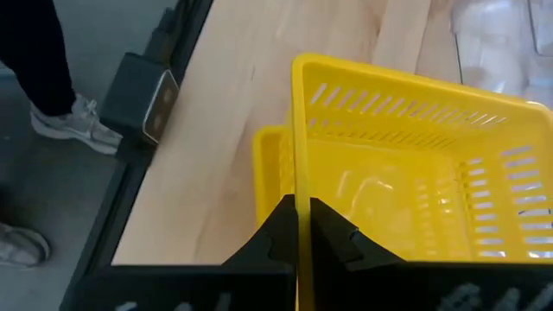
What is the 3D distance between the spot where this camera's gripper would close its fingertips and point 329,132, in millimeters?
73

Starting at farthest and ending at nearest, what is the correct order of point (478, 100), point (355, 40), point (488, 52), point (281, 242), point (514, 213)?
point (488, 52)
point (355, 40)
point (514, 213)
point (478, 100)
point (281, 242)

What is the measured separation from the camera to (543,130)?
159 mm

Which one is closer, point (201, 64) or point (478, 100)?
point (478, 100)

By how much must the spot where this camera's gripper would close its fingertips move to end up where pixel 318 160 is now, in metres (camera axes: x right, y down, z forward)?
(0.016, -0.017, 0.061)

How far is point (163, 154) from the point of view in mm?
210

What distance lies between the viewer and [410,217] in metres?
0.182

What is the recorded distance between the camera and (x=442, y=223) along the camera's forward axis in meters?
0.187

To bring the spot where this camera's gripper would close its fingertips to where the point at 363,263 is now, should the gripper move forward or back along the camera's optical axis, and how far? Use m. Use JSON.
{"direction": "back", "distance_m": 0.051}

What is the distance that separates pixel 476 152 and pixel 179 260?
22.3 centimetres

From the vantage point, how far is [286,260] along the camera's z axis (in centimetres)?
5.9

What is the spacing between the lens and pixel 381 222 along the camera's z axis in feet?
0.574

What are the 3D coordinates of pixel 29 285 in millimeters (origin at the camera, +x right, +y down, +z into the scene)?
(-722, 380, 820)

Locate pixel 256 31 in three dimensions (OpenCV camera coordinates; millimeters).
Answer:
(-15, -106, 235)

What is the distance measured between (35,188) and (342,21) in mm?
1005

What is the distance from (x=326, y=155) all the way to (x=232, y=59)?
11.7 cm

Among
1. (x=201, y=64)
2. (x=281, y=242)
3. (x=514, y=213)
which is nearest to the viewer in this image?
(x=281, y=242)

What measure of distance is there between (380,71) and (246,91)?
4.82 inches

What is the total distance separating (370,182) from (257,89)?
0.382ft

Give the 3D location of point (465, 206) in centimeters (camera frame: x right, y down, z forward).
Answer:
(13.5, 3.4, 19.5)

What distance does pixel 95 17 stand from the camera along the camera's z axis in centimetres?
94.1

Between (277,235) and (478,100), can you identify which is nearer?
(277,235)

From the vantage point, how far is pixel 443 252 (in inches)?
7.21

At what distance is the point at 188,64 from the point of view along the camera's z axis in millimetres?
221

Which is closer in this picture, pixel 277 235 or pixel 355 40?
pixel 277 235

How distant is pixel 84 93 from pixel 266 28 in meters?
0.920

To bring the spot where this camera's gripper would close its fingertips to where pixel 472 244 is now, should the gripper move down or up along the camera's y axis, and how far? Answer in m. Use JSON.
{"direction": "down", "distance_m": 0.041}
